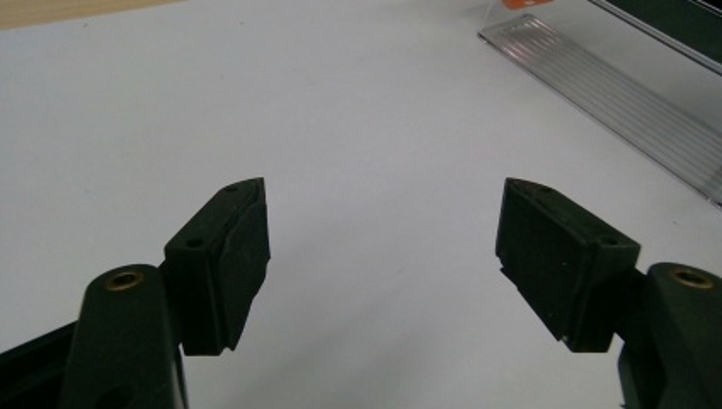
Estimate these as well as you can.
Operator: Quick one: depth of the surface at x=198, y=230 (cm)? A rough figure will do. Digits only.
Robot: 8
Operator: Estimate, in the real 3D scene, the distance from the surface at x=508, y=62 to the surface at x=252, y=159. I need it in cm. A rough figure will do. Digits only.
Robot: 26
Operator: Could you estimate how far the surface at x=407, y=287 is from the camera (cm)? A rough figure will do. Digits only.
Robot: 19
Operator: Based on this photo, what's the distance between the surface at x=407, y=287 and the surface at x=150, y=108 (cm)? A rough figure will do. Digits only.
Robot: 20
Operator: How far off is the surface at x=198, y=230 from the surface at x=43, y=24 (cm)? A rough figure will do. Digits only.
Robot: 31
Operator: distance camera the surface at x=508, y=62
I need it in cm. A rough figure will do. Digits only.
Robot: 34
